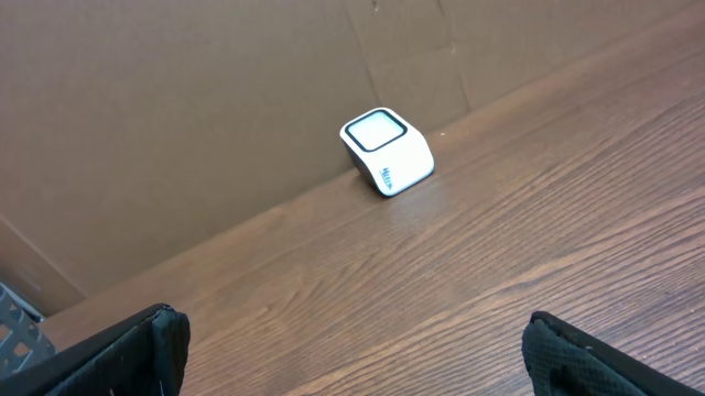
1. How far does the spot at pixel (670,365) lie from the point of view of this shot? Round it.
8 inches or so.
2. The spot at pixel (278,83) is how far from the spot at pixel (73,272)? Round it.
Roughly 20 inches.
3. How far is the spot at pixel (615,191) away from the spot at pixel (63,305)? Round it.
The distance is about 36 inches.
4. From the camera, how far is the spot at pixel (63,305)? Round it.
I'd estimate 27 inches.
5. Which is closer: the spot at pixel (116,381), the spot at pixel (73,272)?
The spot at pixel (116,381), by the look of it.
